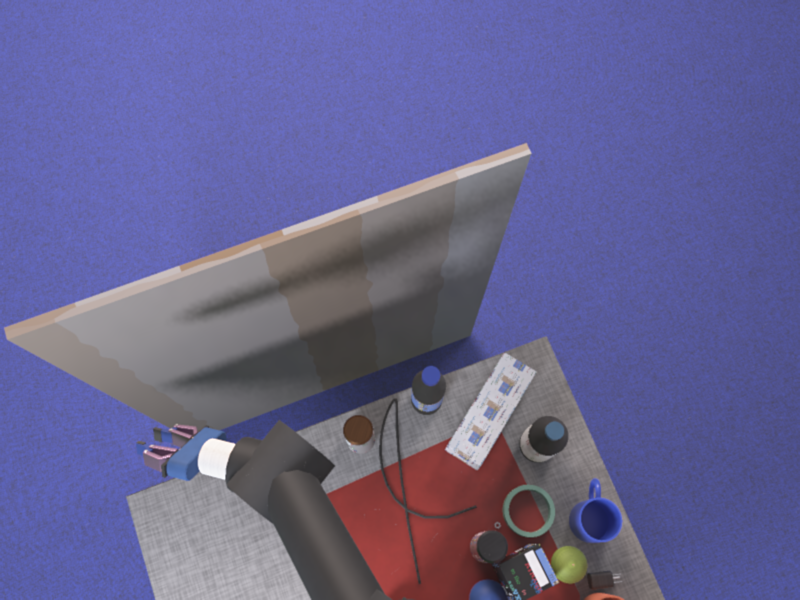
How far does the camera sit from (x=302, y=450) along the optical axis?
1197 millimetres

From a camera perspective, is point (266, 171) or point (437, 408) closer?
point (437, 408)

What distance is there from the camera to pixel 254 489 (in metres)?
1.181

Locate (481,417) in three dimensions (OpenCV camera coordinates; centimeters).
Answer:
(14.8, 21.4, 152.6)

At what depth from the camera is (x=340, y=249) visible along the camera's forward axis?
1448 mm

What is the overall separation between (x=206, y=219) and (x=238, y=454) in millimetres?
1520

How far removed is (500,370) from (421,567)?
0.384 m

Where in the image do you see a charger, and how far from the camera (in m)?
(601,579), 1.479 m

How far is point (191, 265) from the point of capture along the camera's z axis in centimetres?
131.1

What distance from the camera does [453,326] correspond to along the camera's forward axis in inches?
91.21

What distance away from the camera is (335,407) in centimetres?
245.0

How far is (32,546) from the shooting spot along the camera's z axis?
2336 millimetres

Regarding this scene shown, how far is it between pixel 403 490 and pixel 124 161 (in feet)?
5.378

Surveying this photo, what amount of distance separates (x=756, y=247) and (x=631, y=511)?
912 mm

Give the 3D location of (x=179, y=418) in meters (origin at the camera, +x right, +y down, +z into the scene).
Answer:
(-0.559, 0.300, 2.126)

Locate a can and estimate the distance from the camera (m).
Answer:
[359, 434], 1.449 m

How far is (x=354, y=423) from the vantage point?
1455 millimetres

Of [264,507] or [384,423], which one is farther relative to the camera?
[384,423]

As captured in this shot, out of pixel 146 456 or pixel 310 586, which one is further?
pixel 146 456
